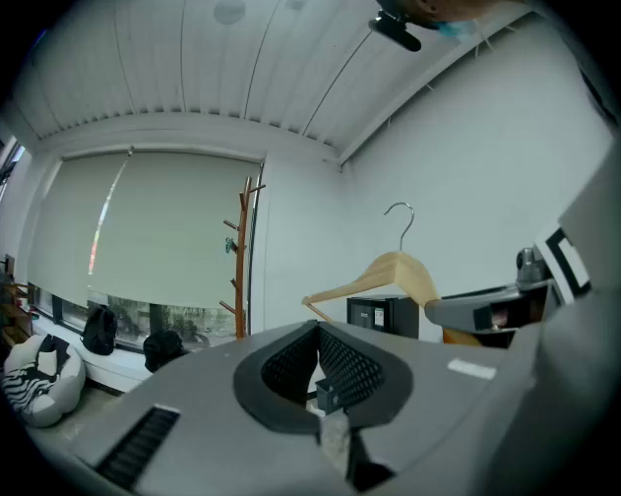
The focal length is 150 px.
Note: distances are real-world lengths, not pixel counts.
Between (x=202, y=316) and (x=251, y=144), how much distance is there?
1.843 meters

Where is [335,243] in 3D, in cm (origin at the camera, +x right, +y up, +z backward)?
(26.2, 4.7, -156.7)

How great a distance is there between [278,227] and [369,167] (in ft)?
3.944

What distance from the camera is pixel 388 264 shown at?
0.640 ft

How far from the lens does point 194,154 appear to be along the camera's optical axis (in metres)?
1.270

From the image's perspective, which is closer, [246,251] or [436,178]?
[436,178]

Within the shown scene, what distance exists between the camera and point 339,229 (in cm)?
162.6

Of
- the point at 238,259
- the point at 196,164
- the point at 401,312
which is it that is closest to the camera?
the point at 238,259

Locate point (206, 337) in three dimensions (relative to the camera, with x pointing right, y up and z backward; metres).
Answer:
(-1.006, -0.862, -1.135)

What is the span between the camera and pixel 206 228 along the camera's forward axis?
4.056 feet

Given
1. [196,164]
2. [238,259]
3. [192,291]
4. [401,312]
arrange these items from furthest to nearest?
[196,164] > [192,291] > [401,312] > [238,259]

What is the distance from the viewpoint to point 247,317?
1268 mm

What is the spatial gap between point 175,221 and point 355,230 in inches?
73.10

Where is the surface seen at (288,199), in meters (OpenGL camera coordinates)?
(-0.218, 0.491, -1.442)

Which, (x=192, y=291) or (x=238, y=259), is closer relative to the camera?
(x=238, y=259)

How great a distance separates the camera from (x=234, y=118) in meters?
1.261

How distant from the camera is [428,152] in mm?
893

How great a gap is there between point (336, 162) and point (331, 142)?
28.3 centimetres

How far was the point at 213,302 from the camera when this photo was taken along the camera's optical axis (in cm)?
115.2

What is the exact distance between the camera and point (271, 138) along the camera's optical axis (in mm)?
1426

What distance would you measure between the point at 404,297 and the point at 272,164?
5.543ft

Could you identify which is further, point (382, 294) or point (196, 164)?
point (196, 164)

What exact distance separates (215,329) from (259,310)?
0.579 meters
